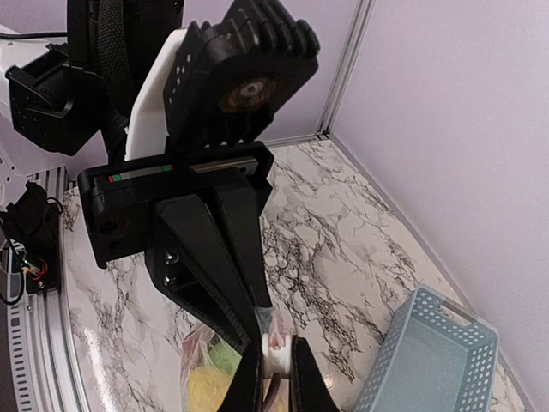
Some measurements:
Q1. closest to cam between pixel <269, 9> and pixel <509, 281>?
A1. Pixel <269, 9> is nearer the lens.

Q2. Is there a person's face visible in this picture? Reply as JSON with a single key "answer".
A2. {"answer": "no"}

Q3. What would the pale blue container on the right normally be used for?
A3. It is normally used for holding and carrying small items.

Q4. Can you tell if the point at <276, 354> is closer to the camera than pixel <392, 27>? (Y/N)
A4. Y.

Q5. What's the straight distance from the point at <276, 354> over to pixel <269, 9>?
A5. It comes to 103 millimetres.

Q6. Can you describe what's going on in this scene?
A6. Black robotic grippers are positioned over a white surface with grey marble-like veining, close to a clear plastic bag with yellow and green contents. A pale blue plastic basket sits to the right, and plain light-coloured panels stand behind the surface.

